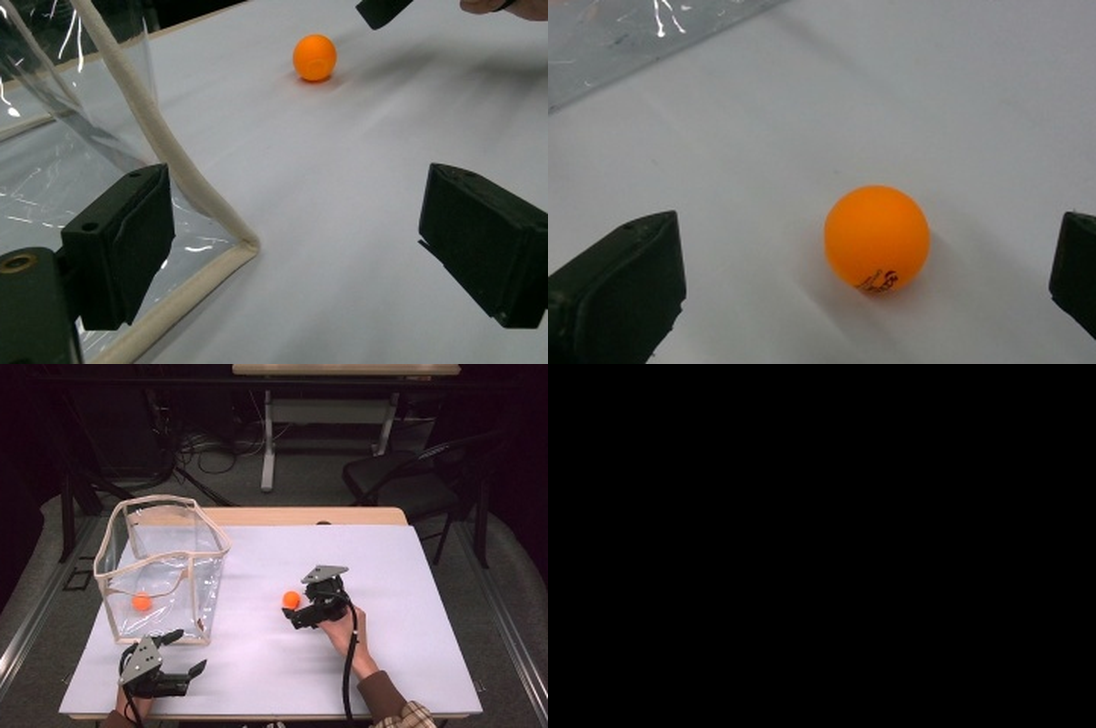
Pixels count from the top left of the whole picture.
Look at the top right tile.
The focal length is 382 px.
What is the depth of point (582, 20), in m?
0.253
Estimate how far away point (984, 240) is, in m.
0.165
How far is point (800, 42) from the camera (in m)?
0.238
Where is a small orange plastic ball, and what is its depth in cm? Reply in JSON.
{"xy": [878, 238], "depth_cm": 12.5}
